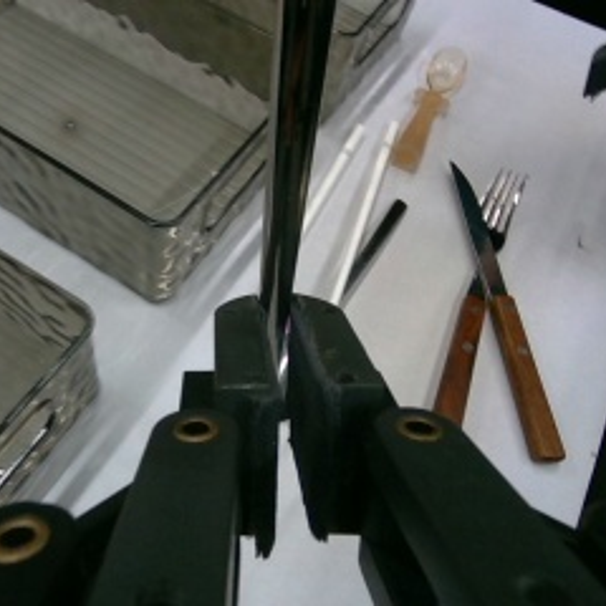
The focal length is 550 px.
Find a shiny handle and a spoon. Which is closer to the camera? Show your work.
Shiny handle: pixel (531, 405), depth ≈ 29.8 cm
Spoon: pixel (448, 69), depth ≈ 43.4 cm
Depths: 29.8 < 43.4
Closer to the camera: shiny handle
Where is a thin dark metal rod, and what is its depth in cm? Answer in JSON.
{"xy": [284, 190], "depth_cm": 8.1}
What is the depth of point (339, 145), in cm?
38.7
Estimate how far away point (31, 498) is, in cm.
25.4
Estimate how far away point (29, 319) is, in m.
0.27
